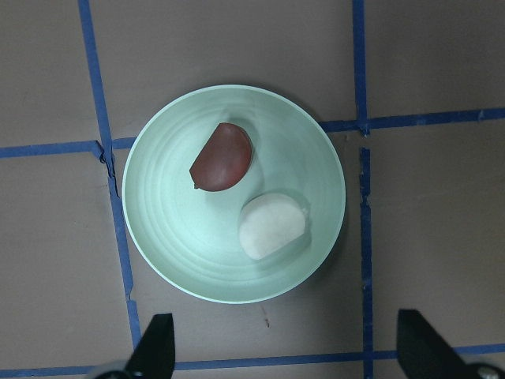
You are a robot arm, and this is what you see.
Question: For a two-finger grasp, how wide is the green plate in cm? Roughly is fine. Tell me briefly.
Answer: 20 centimeters wide.

